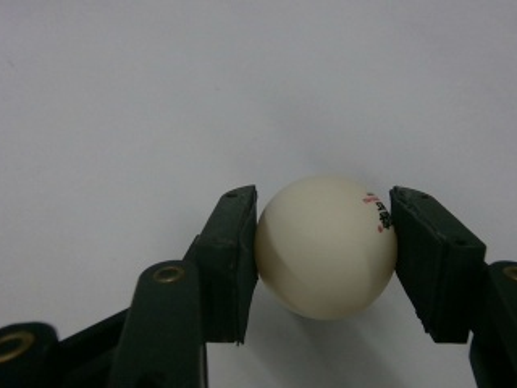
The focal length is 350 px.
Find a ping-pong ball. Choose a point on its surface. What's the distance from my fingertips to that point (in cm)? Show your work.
Where the fingertips would meet: pixel (322, 220), depth ~ 11.2 cm
Ping-pong ball: pixel (325, 235), depth ~ 8.3 cm
Ahead = object depth - fingertip depth = 8.3 - 11.2 = -2.9 cm
Right of the fingertips ~ -0.2 cm
Down from the fingertips ~ 0.1 cm
Distance = sqrt(ahead**2 + right**2 + down**2) = sqrt((-2.9)**2 + (-0.2)**2 + 0.1**2) = 2.9 cm
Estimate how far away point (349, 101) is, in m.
0.157
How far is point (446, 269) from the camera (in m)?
0.073
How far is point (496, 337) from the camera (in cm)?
6.7
